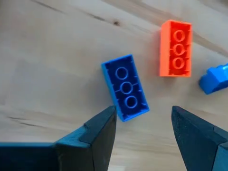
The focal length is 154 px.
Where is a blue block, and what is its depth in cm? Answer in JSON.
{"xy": [125, 88], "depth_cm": 16.7}
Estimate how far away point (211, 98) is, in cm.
22.4
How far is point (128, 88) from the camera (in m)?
0.17
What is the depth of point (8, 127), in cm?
14.9
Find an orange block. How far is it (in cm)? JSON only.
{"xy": [175, 49], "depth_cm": 17.9}
